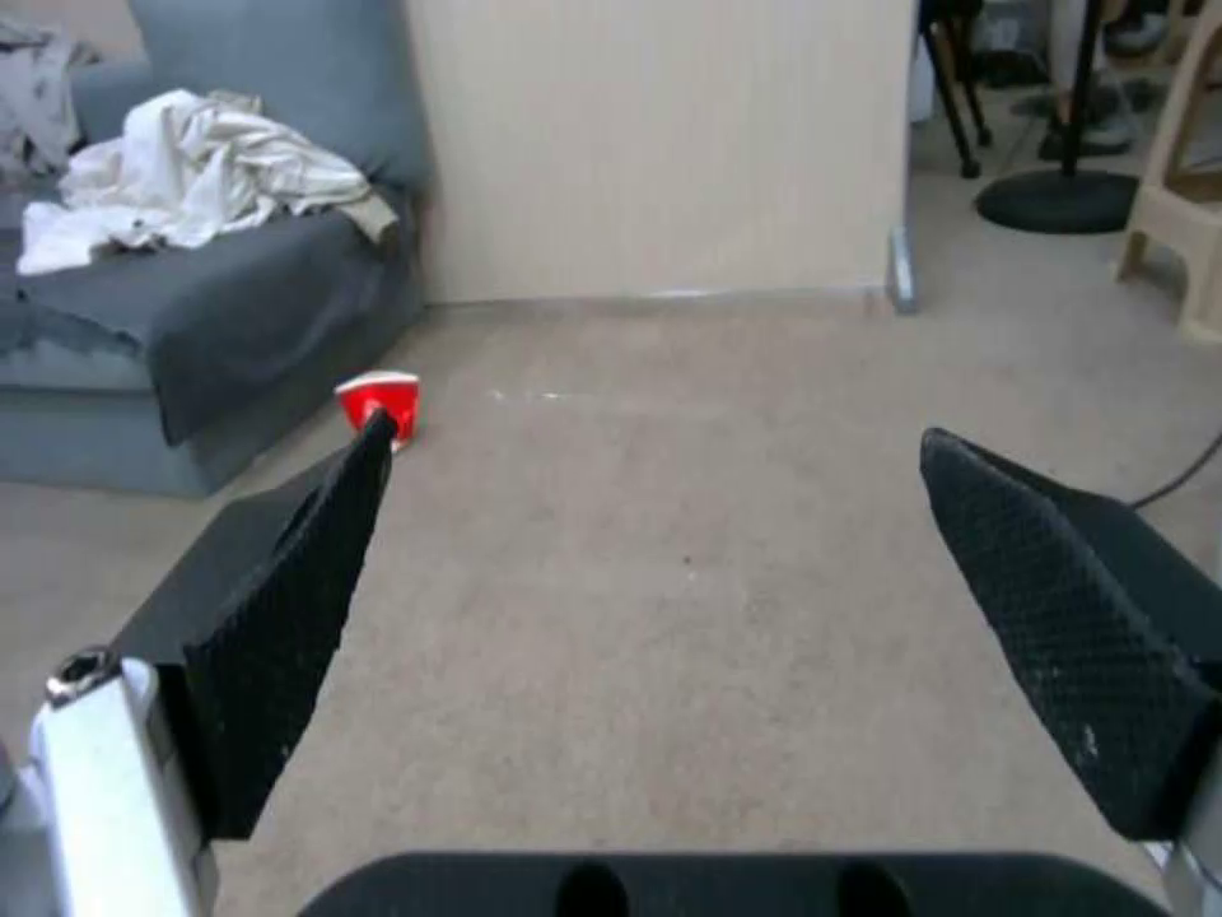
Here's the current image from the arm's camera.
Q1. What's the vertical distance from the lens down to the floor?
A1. 19.7 inches

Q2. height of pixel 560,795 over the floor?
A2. 0.0 inches

